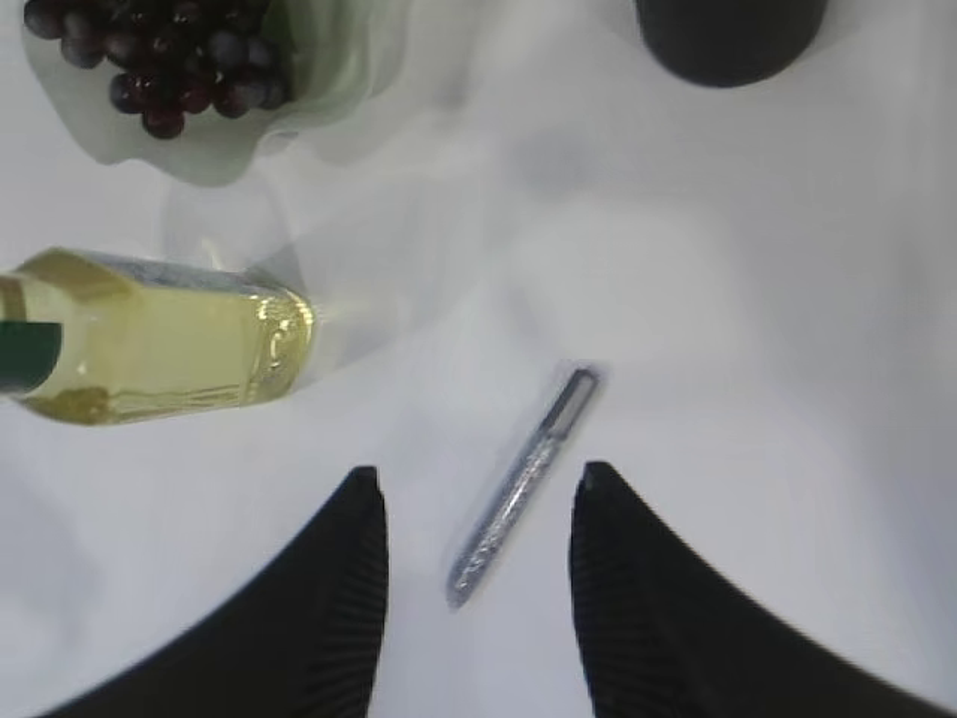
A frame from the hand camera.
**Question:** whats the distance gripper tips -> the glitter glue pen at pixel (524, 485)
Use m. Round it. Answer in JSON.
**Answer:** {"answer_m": 0.22}

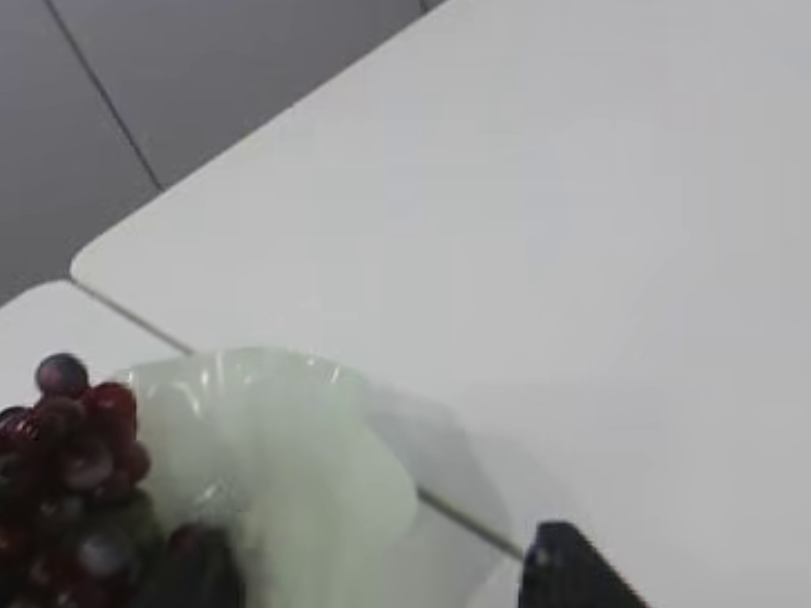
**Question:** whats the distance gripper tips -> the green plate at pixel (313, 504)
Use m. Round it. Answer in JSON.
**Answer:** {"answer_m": 0.29}

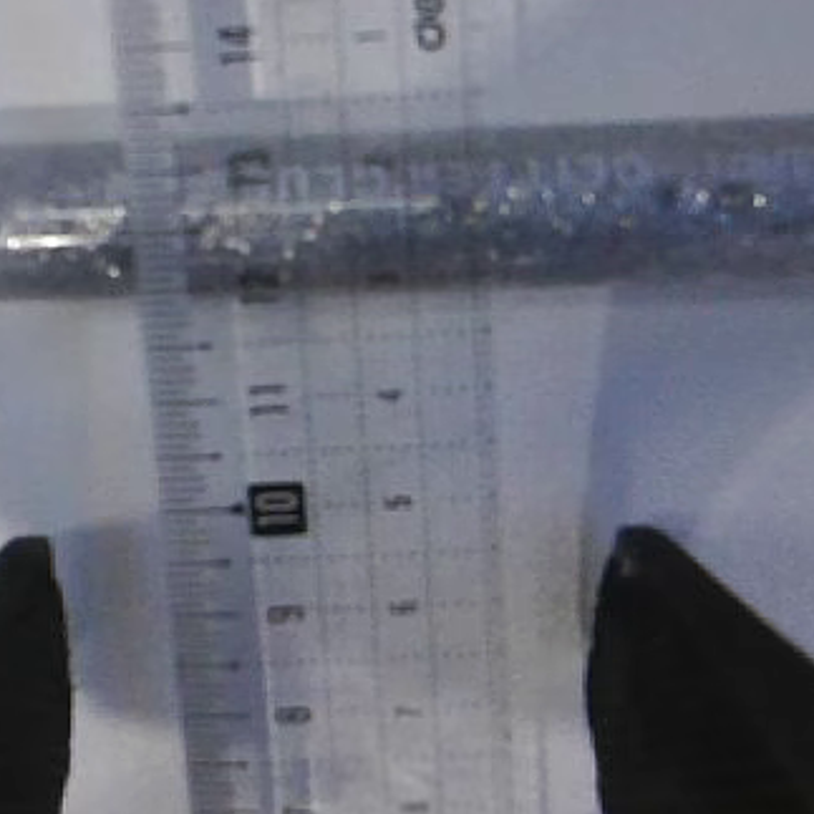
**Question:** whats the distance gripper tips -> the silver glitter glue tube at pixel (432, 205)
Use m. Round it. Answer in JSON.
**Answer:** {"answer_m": 0.04}

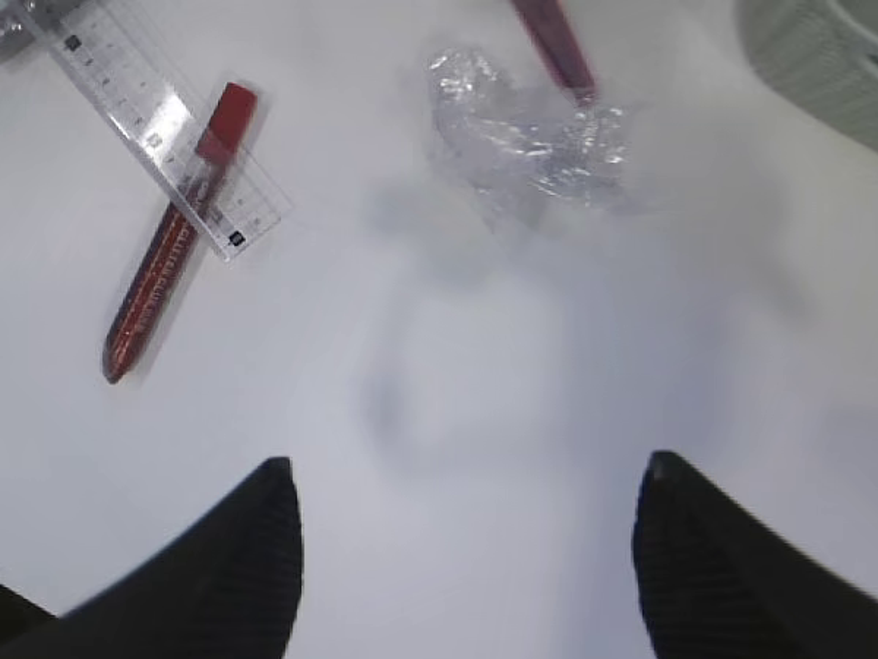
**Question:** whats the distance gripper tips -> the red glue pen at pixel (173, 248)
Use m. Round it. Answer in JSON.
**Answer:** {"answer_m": 0.21}

